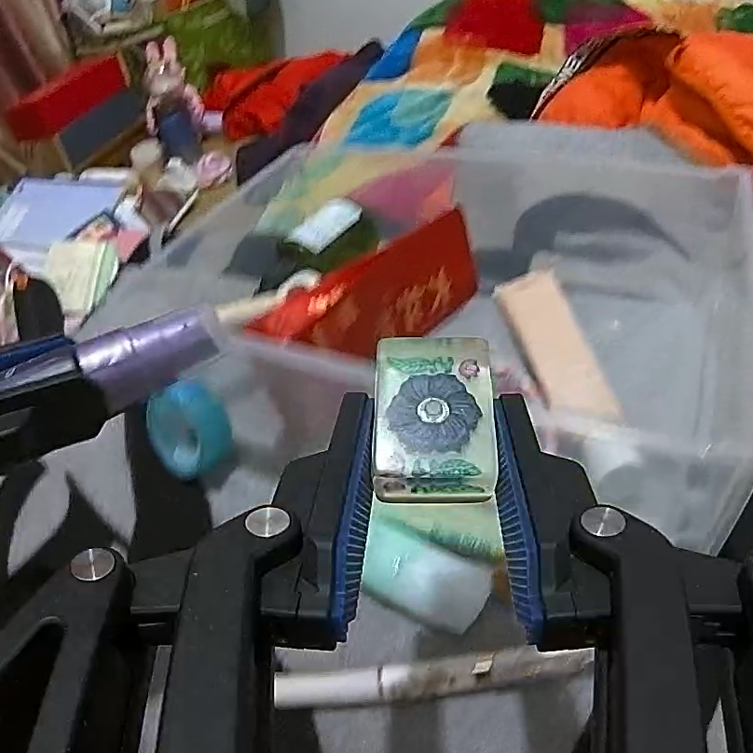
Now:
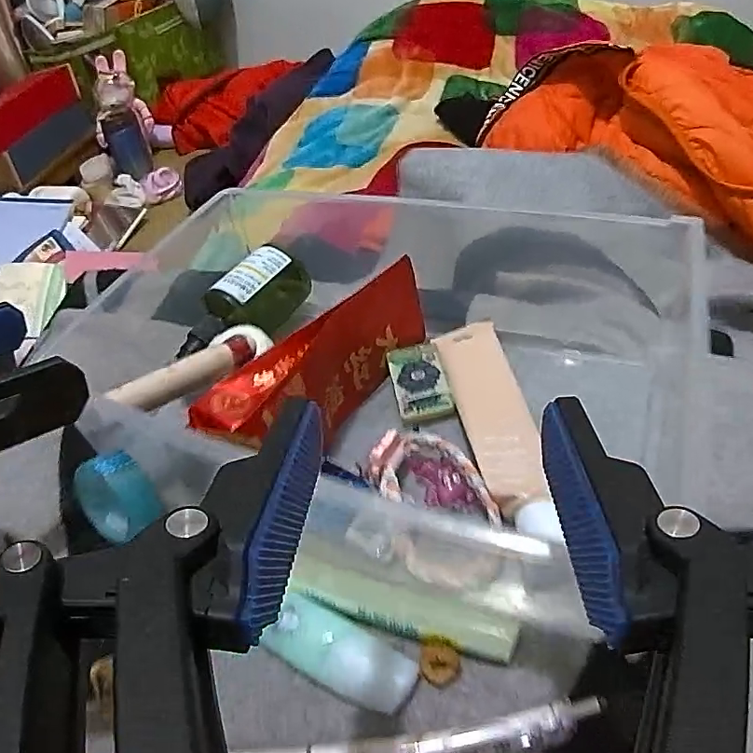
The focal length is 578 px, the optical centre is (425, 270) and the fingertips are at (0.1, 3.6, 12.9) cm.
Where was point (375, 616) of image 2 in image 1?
[449, 534]
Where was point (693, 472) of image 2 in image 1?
[749, 407]
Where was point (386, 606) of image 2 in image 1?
[460, 523]
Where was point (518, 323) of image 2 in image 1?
[579, 275]
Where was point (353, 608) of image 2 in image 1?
[428, 527]
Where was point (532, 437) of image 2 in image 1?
[595, 371]
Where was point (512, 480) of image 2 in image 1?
[580, 406]
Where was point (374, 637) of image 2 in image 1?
[447, 556]
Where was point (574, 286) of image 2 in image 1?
[631, 246]
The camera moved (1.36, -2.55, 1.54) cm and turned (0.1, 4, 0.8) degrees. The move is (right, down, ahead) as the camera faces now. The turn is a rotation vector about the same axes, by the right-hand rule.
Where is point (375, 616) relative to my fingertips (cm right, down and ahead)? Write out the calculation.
Same point in image 1: (449, 534)
Lens distortion: too large to triangulate
Estimated depth ≈ 17.2 cm
Right of the camera ≈ -1.7 cm
Down from the camera ≈ 11.9 cm
From the fingertips = (right, down, depth) - fingertips = (-1.7, 11.9, 17.2) - (0.1, 3.6, 12.9) = (-1.8, 8.3, 4.3) cm
Between the fingers? no
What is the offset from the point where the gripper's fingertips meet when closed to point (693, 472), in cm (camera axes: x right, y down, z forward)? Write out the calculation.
Same point in image 1: (749, 407)
Lens distortion: too large to triangulate
Estimated depth ≈ 14.5 cm
Right of the camera ≈ 7.7 cm
Down from the camera ≈ 5.8 cm
From the fingertips = (right, down, depth) - fingertips = (7.7, 5.8, 14.5) - (0.1, 3.6, 12.9) = (7.6, 2.2, 1.6) cm
Between the fingers? no
